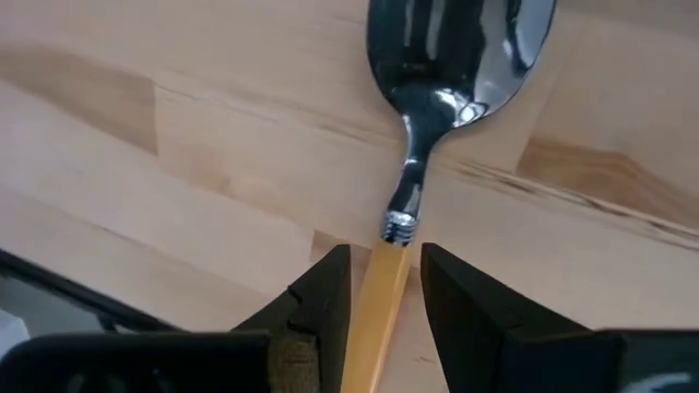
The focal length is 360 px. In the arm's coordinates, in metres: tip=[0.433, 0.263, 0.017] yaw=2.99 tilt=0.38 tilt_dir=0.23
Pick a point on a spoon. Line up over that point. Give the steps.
Spoon: pixel (406, 207)
Where the gripper would land: (400, 235)
Error right in the picture ≈ 0.001 m
Error up in the picture ≈ 0.010 m
Picture right, in the arm's axes = (cos(yaw), sin(yaw)) = (cos(2.99), sin(2.99)) = (-0.989, 0.151)
Picture up, in the arm's axes = (-sin(yaw), cos(yaw)) = (-0.151, -0.989)
Move = error right * picture right + error up * picture up = 0.001 * (-0.989, 0.151) + 0.010 * (-0.151, -0.989) = (-0.002, -0.010) m
Target = tip + move = (0.433, 0.263) + (-0.002, -0.010) = (0.431, 0.253) m
Distance to move = sqrt((-0.002)^2 + (-0.010)^2) = 0.010 m
Lined up to begin with (within 0.02 m)? 0.010 < 0.02, so yes
